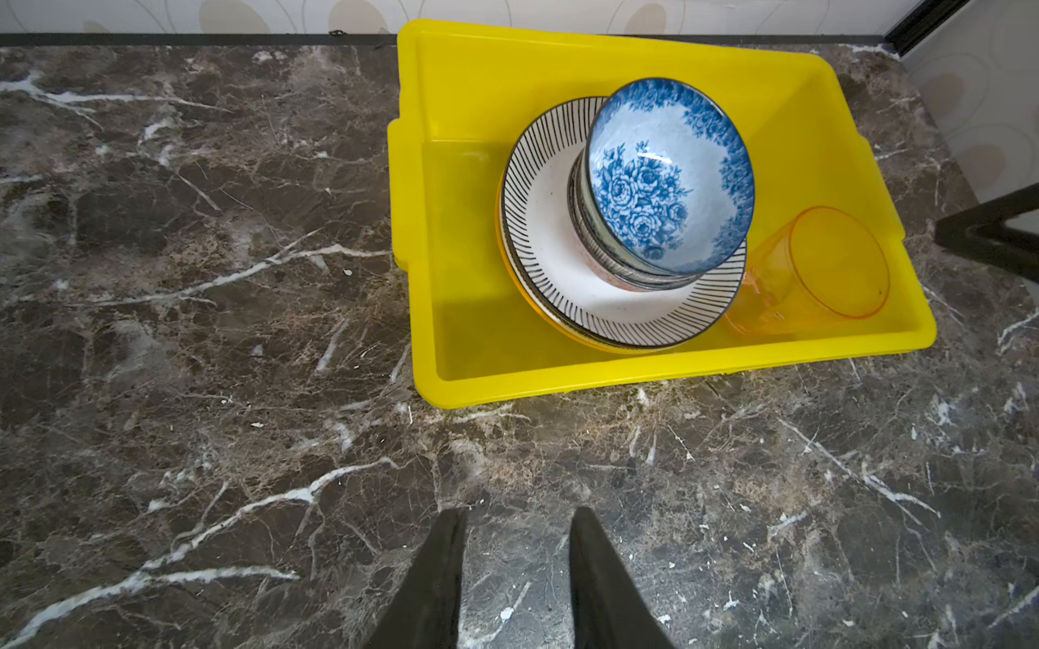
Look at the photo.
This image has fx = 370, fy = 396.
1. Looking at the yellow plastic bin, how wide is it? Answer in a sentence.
The width of the yellow plastic bin is 24.3 centimeters.
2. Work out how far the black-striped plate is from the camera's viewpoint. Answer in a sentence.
The black-striped plate has a depth from the camera of 28.6 centimeters.
